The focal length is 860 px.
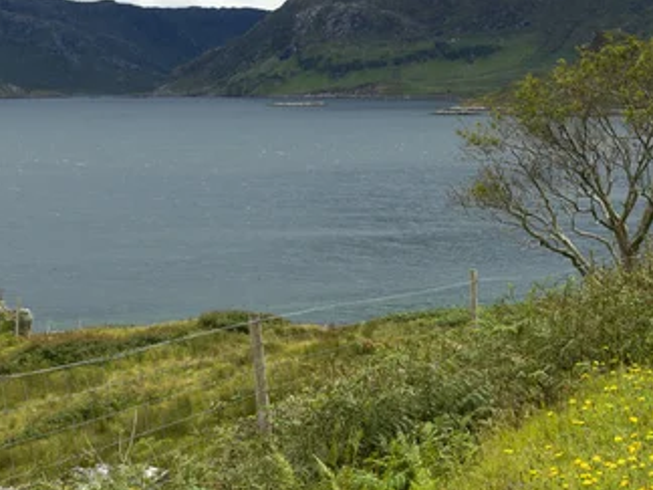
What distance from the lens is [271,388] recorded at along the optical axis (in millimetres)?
24630

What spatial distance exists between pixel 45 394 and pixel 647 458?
27.5 meters

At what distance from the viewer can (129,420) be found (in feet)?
85.5

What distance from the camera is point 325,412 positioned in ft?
41.8

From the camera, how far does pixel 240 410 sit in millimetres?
25483

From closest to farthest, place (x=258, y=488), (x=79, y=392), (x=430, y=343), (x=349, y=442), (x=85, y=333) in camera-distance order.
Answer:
(x=258, y=488)
(x=349, y=442)
(x=430, y=343)
(x=79, y=392)
(x=85, y=333)

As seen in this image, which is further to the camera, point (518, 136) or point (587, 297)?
point (518, 136)

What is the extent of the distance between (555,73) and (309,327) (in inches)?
746

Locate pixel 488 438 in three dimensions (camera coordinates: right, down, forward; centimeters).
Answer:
(204, 243, 1086)

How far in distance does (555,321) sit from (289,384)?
11.0m

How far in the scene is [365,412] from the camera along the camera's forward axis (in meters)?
12.5

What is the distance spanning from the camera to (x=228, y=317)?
149 ft

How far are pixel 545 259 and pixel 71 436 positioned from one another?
159ft

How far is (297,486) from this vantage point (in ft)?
35.2

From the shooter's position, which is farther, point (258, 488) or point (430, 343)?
point (430, 343)

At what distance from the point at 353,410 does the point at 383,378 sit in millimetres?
792

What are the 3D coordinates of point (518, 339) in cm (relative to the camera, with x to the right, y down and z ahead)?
(311, 153, 1388)

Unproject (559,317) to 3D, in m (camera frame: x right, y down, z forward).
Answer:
(3.83, 1.19, 14.13)

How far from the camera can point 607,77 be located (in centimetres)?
3090

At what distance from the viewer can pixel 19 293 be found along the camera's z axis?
63.2 meters

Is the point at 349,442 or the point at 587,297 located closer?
the point at 349,442

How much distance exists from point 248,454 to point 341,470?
205 centimetres

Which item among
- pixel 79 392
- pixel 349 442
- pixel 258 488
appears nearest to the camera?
pixel 258 488
